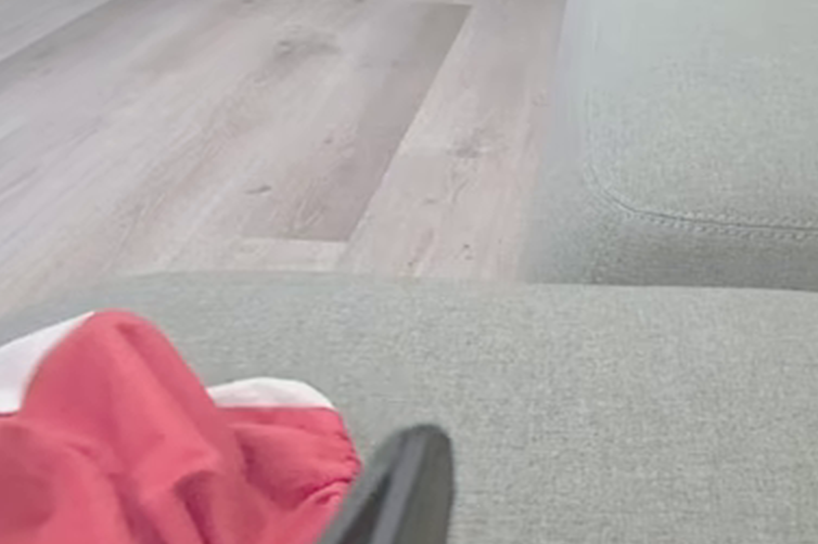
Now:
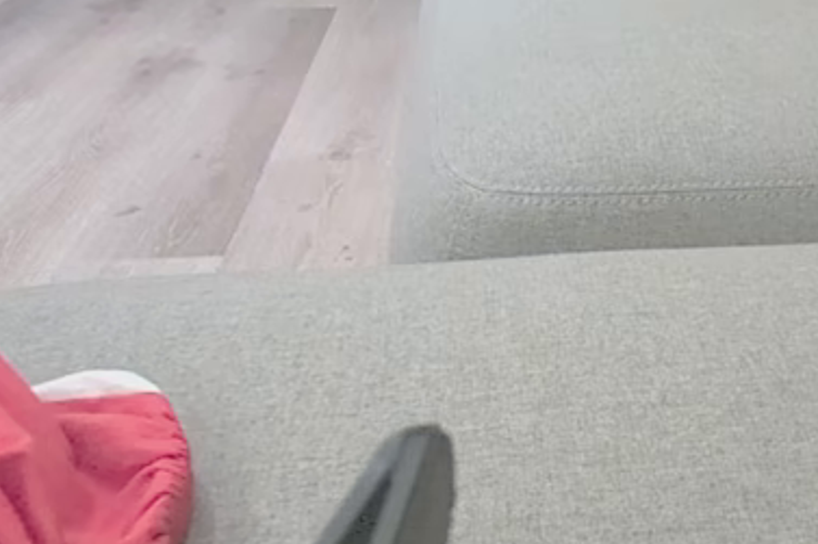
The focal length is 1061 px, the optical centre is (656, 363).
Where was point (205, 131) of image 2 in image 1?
[337, 116]
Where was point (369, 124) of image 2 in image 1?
[497, 124]
